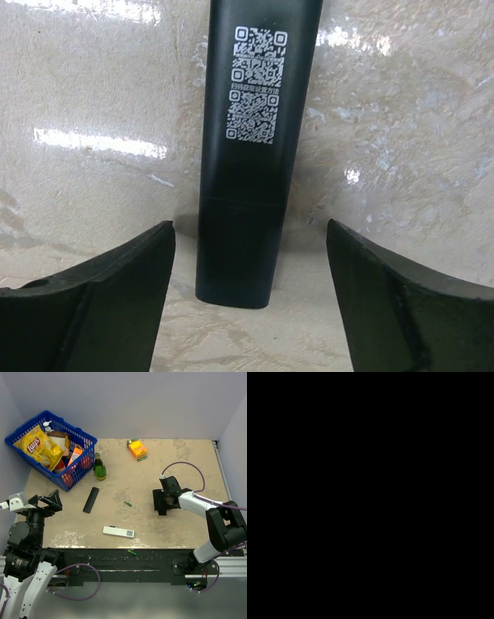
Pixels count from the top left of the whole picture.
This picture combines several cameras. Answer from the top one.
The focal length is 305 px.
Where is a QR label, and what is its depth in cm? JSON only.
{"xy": [253, 116], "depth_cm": 11.5}
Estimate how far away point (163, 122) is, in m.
0.135
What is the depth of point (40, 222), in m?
0.157
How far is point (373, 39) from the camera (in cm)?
11.9
